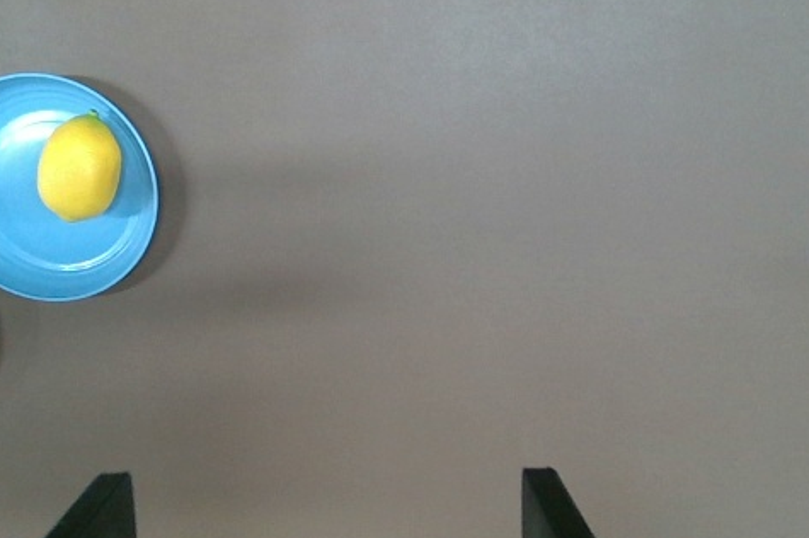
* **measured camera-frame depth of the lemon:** 52.5cm
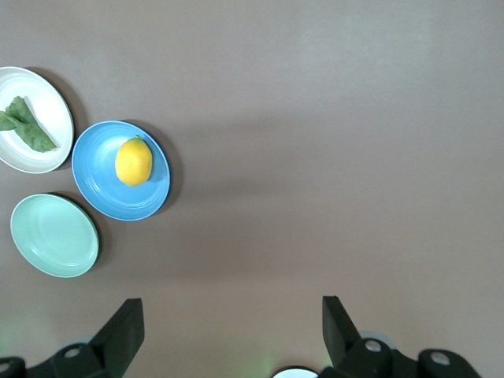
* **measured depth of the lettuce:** 58.2cm
